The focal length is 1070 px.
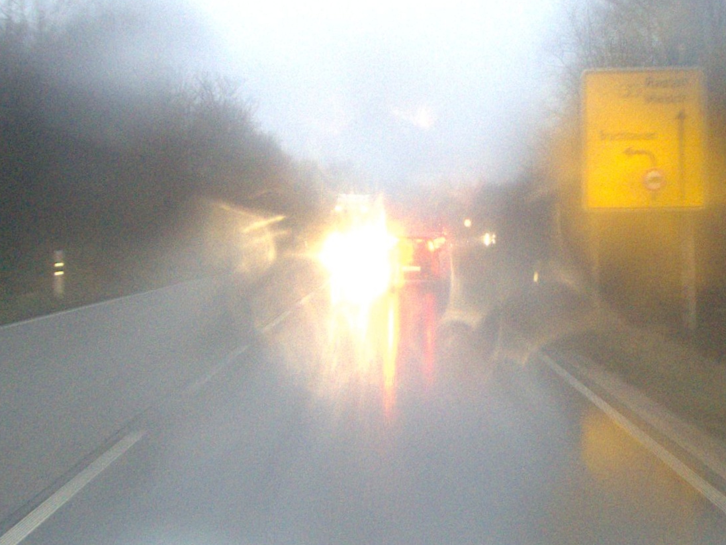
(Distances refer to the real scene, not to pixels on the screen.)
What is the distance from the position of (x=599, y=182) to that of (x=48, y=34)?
23362mm

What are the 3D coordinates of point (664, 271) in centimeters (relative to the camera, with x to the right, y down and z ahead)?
(556, -2, 1948)

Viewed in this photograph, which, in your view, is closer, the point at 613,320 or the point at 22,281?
the point at 613,320

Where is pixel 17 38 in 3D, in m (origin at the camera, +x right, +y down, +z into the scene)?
(-10.71, -6.93, 33.43)

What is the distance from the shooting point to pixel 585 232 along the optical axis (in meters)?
19.6

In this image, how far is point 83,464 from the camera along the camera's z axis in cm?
710

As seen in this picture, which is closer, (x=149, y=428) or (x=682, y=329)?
(x=149, y=428)

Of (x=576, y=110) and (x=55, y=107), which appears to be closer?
(x=576, y=110)

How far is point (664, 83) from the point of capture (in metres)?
19.3

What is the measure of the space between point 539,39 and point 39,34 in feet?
54.5

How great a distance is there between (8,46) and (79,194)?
21.9 feet

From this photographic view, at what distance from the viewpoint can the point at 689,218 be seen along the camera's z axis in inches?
763

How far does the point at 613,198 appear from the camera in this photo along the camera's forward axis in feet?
63.8

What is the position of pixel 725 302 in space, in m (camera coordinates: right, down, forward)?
(6.66, 0.53, 19.42)

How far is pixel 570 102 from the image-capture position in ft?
64.2

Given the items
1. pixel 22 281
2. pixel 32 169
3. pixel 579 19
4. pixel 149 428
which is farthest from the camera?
pixel 32 169

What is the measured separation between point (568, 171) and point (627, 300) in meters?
2.53

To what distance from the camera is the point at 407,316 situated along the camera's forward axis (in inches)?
1144

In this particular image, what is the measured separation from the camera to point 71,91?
116ft

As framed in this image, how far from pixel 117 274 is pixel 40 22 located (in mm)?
9606

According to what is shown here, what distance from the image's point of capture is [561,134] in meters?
19.6

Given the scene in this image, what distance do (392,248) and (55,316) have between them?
1235 cm

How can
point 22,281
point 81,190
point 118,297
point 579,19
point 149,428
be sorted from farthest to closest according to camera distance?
1. point 81,190
2. point 22,281
3. point 118,297
4. point 579,19
5. point 149,428
